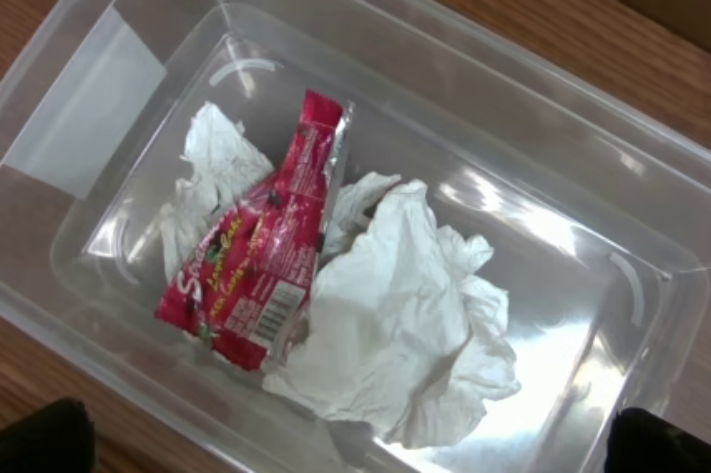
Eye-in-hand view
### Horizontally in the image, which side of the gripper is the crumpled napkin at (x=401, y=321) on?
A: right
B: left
A

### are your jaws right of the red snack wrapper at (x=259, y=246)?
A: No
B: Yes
B

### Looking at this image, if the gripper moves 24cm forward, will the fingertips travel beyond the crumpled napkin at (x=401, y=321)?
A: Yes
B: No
A

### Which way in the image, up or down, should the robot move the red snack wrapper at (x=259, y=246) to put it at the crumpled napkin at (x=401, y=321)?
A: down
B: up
A

